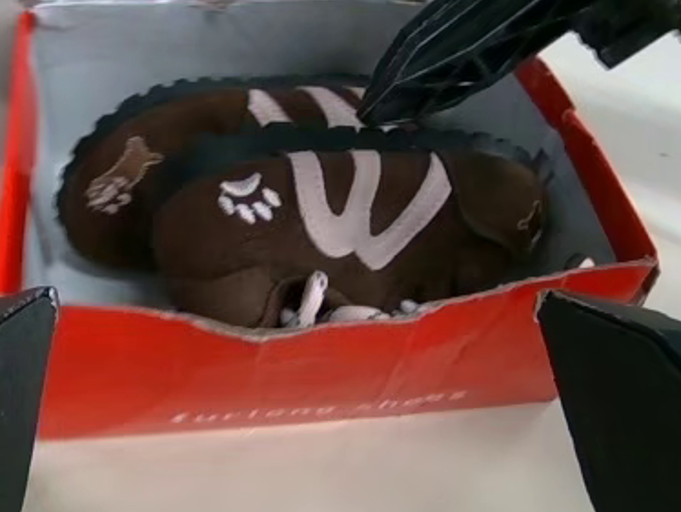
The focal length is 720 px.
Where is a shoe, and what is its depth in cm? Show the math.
Pixel: (359, 232)
Opposite edges: (154, 250), (544, 216)
Size in the image = sqrt((544 - 154)**2 + (250 - 216)**2) = 391 px
Real size ~ 13.5 cm
Depth = focal length * real size / size in the image = 720 * 13.5 / 391 = 24.9 cm
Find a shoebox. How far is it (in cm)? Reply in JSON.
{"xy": [223, 26], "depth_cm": 29.5}
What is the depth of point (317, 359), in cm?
21.2
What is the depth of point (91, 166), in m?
0.264
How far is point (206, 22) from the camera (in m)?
0.294
